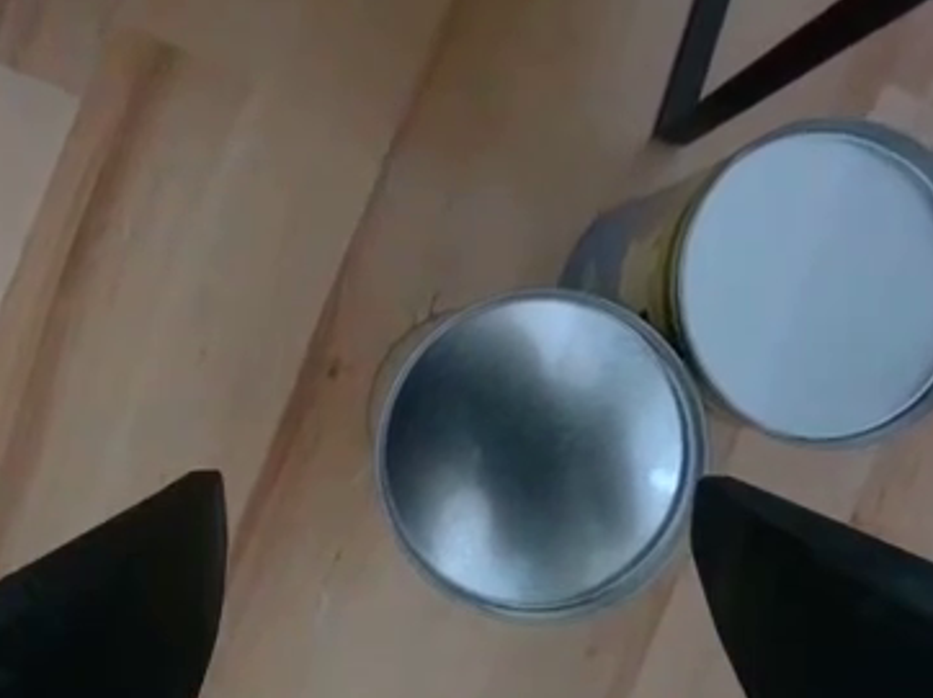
The silvery-topped can measures 0.069 metres across.
Looking through the camera, the silvery-topped can is about 0.172 metres away.
